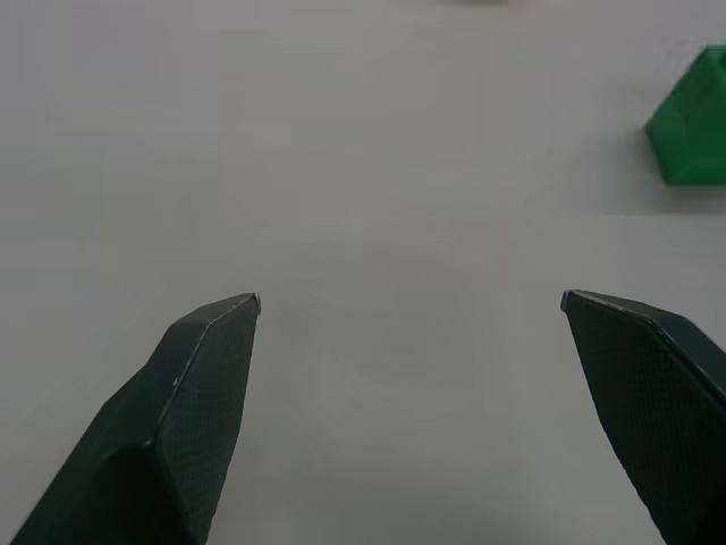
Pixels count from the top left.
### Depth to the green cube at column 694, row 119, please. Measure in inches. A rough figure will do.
6 in

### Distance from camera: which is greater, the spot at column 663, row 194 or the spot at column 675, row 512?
the spot at column 663, row 194

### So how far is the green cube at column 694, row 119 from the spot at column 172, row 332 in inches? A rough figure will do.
7 in

